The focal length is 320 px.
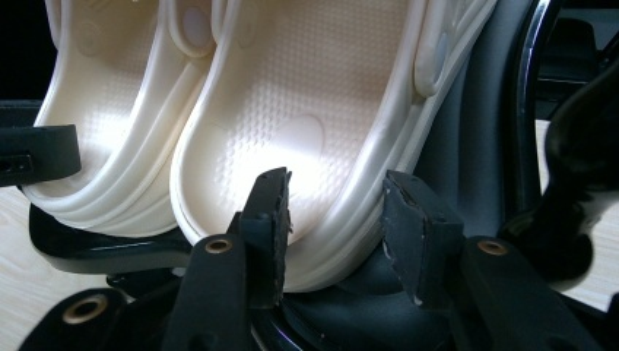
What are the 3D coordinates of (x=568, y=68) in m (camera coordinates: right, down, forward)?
(0.715, -0.297, 0.863)

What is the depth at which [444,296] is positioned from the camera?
7.6 cm

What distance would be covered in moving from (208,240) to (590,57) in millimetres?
1196

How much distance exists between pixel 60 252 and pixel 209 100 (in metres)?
0.123

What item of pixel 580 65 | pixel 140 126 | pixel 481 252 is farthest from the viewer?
pixel 580 65

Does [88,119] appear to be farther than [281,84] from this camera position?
Yes

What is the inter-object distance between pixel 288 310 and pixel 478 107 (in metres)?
0.126

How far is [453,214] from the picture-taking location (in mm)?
74

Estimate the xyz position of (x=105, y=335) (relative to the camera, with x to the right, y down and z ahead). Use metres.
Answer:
(-0.033, 0.026, 0.051)

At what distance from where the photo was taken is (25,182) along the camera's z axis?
133 mm

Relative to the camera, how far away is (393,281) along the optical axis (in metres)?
0.127

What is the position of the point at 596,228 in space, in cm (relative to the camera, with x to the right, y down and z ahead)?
(24.0, 4.4, 26.2)

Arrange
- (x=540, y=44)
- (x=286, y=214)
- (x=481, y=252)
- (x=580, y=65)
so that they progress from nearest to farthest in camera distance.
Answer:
(x=481, y=252) → (x=286, y=214) → (x=540, y=44) → (x=580, y=65)

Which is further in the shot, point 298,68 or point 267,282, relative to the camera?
point 298,68

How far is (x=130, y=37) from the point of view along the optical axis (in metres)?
0.176

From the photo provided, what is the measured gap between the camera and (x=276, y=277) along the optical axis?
0.076 metres

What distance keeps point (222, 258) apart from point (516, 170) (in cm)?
12.5

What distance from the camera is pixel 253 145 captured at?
0.143 meters

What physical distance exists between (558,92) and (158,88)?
1.090 meters

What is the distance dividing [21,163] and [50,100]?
4.3cm

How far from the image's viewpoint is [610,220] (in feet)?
0.873

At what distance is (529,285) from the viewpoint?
0.059m
